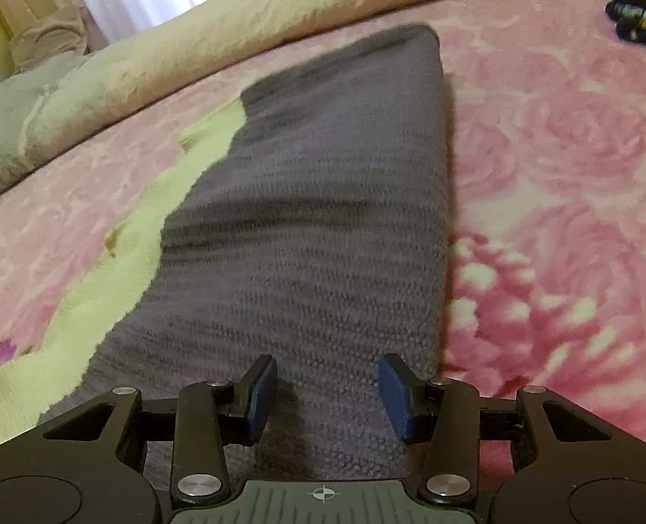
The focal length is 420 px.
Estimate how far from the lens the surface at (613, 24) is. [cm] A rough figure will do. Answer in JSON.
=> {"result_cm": 38}
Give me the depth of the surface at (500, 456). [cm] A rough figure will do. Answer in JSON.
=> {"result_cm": 13}
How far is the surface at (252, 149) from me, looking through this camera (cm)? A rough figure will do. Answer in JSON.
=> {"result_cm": 30}
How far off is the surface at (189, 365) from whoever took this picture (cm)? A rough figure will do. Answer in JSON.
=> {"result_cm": 18}
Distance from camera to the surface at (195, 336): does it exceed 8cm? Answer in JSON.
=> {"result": true}
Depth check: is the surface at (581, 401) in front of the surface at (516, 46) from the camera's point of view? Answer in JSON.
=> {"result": true}
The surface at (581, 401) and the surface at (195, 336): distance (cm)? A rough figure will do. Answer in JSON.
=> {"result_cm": 17}
